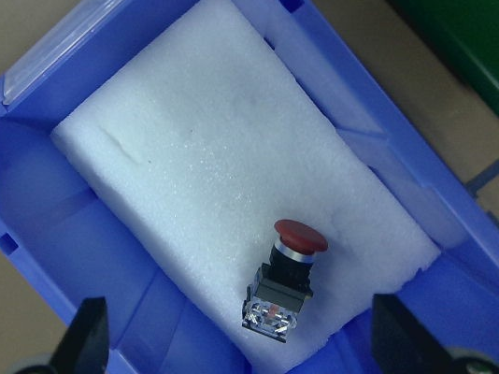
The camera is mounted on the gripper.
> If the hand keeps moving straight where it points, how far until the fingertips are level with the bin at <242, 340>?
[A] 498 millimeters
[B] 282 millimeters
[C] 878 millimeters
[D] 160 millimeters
D
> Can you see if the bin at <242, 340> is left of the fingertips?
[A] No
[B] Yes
A
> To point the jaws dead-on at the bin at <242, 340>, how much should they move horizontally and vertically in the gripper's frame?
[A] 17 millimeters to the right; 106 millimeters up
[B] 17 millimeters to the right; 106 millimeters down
B
